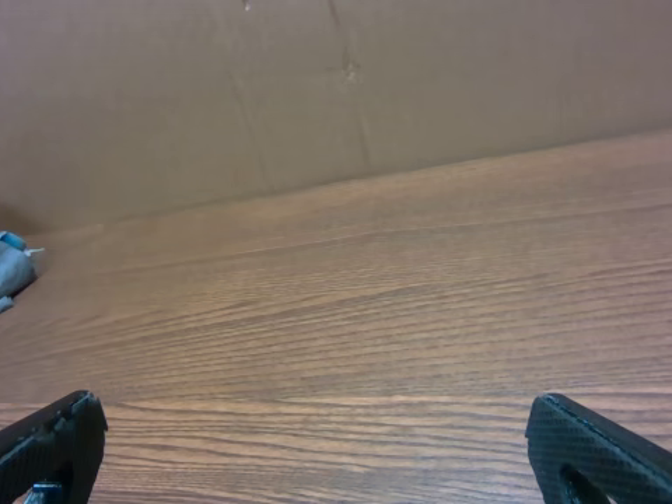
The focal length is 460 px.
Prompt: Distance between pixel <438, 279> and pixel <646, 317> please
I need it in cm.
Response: 15.1

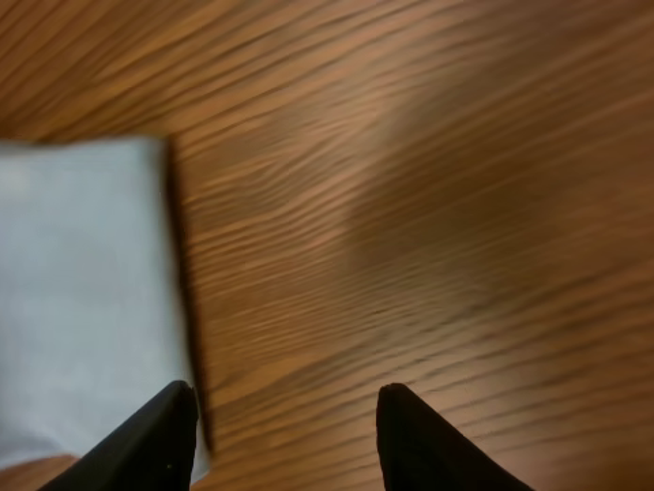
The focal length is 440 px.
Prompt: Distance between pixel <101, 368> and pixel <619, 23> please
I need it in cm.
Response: 27.8

